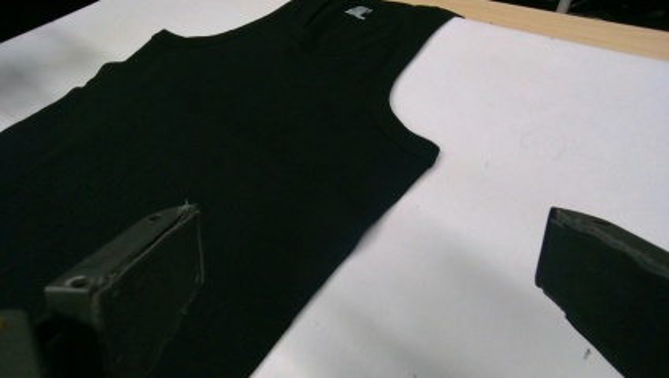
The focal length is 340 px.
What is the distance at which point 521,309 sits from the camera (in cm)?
17.8

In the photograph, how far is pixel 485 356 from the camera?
0.547 feet

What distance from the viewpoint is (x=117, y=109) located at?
33.0 centimetres

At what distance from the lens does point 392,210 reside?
227 millimetres

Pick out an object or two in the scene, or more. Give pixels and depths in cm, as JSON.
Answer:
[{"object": "vest", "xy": [221, 158], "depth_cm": 27.0}, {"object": "sheet", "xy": [512, 142], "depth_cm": 25.1}]

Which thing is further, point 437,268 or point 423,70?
point 423,70

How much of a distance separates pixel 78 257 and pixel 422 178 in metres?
0.242

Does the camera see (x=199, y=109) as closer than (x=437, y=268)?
No

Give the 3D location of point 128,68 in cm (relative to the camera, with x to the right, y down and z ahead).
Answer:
(-23.0, -13.5, 38.2)

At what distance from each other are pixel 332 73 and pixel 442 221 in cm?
18.5

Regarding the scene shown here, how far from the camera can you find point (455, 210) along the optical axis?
8.72 inches

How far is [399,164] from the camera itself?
0.815 feet

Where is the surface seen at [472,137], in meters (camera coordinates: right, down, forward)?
(0.105, -0.039, 0.259)

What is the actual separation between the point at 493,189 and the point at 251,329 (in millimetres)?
174

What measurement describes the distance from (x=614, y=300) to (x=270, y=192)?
0.203m

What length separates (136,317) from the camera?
6.2 centimetres

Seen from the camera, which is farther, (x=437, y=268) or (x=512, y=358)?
(x=437, y=268)

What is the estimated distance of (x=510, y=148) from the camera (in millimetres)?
248
